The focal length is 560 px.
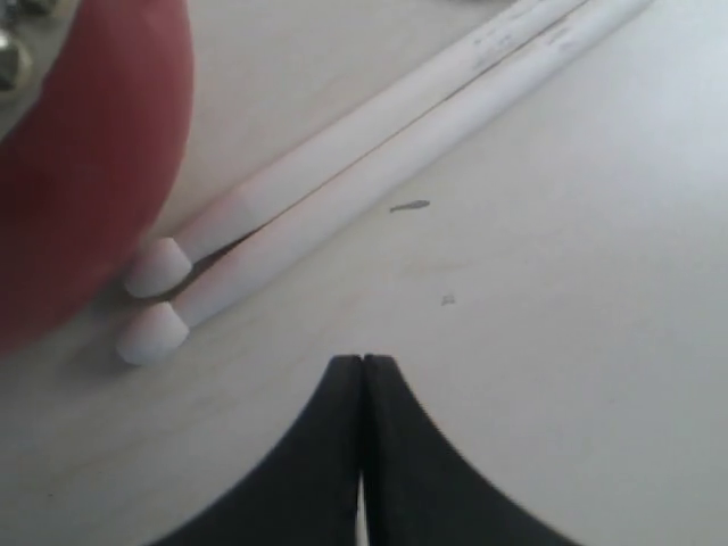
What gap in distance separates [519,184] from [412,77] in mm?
52

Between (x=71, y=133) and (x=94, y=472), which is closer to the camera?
(x=71, y=133)

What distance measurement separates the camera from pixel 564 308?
0.187 m

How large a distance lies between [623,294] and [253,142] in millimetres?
134

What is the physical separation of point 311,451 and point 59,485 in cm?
10.8

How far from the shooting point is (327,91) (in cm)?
18.4

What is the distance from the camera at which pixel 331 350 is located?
0.558 ft

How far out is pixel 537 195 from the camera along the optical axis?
0.631 feet

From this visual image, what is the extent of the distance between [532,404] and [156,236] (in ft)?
0.419

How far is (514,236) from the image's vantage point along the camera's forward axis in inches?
7.41

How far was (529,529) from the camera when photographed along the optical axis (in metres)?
0.062

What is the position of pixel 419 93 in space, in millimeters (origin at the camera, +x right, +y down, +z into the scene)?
(19, -52, 190)

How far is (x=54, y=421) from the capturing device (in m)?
0.153

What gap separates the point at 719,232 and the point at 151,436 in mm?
201

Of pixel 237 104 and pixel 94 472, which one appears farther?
pixel 237 104

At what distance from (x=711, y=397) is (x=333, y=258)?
13.7 centimetres

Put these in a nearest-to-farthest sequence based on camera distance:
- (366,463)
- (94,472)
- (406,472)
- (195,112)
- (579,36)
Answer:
(406,472) < (366,463) < (94,472) < (195,112) < (579,36)

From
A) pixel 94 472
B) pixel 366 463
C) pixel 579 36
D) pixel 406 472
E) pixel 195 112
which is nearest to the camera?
pixel 406 472

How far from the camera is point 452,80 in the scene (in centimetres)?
19.4

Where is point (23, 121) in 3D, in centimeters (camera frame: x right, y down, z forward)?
(-4.7, -1.8, 7.8)

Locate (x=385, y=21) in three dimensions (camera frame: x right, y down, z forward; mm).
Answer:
(8, -78, 193)

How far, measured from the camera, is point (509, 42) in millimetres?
201

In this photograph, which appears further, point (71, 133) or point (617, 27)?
point (617, 27)
